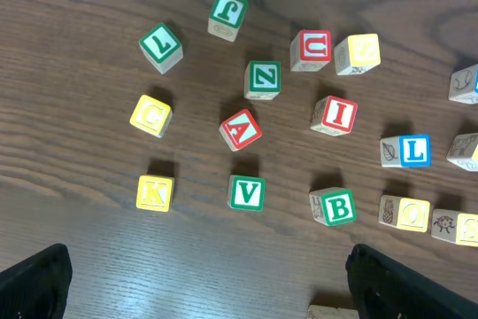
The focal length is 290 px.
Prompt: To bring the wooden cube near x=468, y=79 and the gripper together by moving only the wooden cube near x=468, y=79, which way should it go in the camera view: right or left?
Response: Left

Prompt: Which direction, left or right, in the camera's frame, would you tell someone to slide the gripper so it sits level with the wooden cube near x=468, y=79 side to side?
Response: Right

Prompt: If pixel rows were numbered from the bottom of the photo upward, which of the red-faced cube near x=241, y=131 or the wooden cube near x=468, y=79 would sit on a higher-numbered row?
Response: The wooden cube

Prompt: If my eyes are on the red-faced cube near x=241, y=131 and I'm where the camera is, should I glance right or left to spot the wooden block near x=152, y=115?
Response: Left

